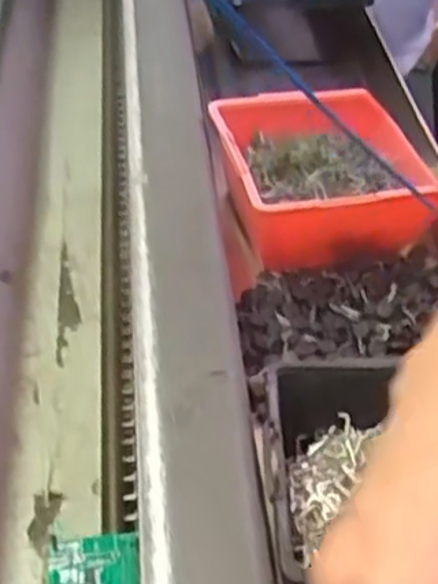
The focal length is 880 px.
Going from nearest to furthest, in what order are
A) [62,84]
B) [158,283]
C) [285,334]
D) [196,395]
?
[196,395] → [158,283] → [285,334] → [62,84]

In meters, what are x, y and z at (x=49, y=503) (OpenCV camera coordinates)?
(-0.090, 0.113, 0.490)

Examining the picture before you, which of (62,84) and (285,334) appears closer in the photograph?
(285,334)

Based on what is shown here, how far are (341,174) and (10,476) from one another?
26.1 cm

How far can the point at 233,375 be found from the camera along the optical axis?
16.12 inches

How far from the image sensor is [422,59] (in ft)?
4.211

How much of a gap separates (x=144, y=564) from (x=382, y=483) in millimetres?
114

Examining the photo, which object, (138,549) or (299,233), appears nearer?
(138,549)

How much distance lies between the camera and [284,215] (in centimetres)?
49.5

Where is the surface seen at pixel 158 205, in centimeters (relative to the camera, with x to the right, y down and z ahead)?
(-3.3, -4.8, 49.3)

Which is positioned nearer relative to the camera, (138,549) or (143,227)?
(138,549)

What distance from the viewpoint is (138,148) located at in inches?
21.27

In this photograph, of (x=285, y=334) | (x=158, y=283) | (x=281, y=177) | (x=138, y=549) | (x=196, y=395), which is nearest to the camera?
(x=138, y=549)

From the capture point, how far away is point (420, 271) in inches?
20.83

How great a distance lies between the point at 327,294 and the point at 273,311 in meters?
0.035

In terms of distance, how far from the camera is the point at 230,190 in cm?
59.7

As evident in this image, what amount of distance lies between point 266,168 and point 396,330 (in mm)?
138

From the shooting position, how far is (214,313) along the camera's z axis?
436 mm

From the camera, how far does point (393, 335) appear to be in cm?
49.1

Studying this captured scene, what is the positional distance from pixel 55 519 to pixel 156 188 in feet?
0.616

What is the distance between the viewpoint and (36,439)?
518 millimetres

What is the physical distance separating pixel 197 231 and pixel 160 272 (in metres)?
0.041

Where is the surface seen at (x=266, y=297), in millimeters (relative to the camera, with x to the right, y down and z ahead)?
(28, 3, 520)
